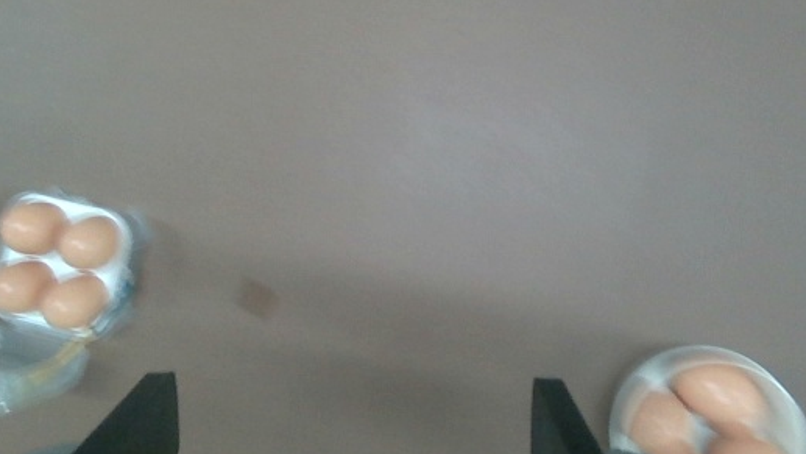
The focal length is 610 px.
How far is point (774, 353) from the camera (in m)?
0.427
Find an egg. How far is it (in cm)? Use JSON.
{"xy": [30, 227], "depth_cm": 44.1}
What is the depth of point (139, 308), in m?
0.481
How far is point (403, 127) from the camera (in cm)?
46.8
